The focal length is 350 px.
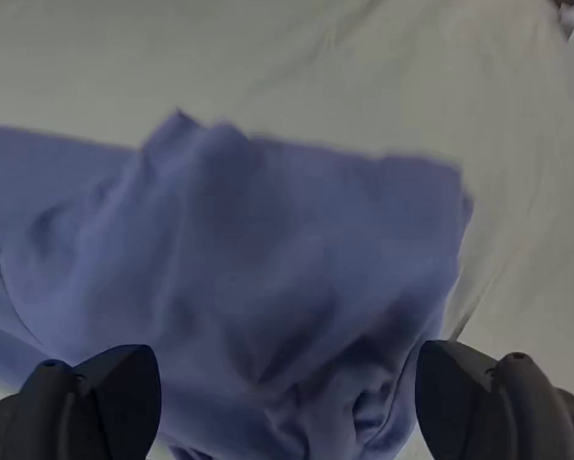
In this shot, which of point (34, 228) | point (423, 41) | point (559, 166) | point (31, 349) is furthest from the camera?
point (423, 41)

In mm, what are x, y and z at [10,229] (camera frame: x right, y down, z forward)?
(-179, 4, 181)

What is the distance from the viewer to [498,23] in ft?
0.90

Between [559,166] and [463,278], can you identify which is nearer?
[463,278]

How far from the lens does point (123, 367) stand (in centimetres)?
11.3

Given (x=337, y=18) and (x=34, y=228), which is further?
(x=337, y=18)

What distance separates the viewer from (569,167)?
20.3 centimetres

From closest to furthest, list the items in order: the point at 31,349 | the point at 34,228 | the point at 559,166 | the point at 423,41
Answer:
the point at 31,349 < the point at 34,228 < the point at 559,166 < the point at 423,41

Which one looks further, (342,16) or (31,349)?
(342,16)

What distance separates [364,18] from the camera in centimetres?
26.7

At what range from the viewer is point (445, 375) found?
4.66 inches

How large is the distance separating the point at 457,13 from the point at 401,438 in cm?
36.0

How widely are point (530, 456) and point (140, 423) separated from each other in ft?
0.42

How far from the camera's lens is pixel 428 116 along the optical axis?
22.1 centimetres

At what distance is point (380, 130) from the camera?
21.6 centimetres

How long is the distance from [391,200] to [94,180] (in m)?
0.17

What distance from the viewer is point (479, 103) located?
0.23m

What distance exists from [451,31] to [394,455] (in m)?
0.33

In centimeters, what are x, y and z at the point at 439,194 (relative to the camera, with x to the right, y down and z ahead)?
(6.0, -1.3, 12.7)

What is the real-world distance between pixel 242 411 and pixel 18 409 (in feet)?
0.36

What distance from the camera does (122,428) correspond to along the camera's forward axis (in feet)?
0.34

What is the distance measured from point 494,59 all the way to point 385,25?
10.4cm

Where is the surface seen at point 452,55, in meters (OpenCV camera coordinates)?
(0.141, -0.144, 0.249)
